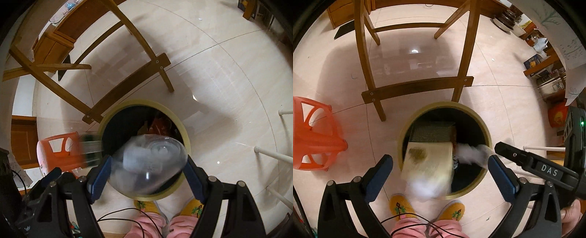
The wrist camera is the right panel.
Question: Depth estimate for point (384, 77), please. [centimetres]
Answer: 49.0 cm

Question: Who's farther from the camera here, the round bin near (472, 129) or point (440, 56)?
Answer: point (440, 56)

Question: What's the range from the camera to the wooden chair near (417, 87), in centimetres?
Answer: 35.7 cm

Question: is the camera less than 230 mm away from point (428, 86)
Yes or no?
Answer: no

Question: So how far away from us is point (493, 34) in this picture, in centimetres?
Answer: 82.7 cm

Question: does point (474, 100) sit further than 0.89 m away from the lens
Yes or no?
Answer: no

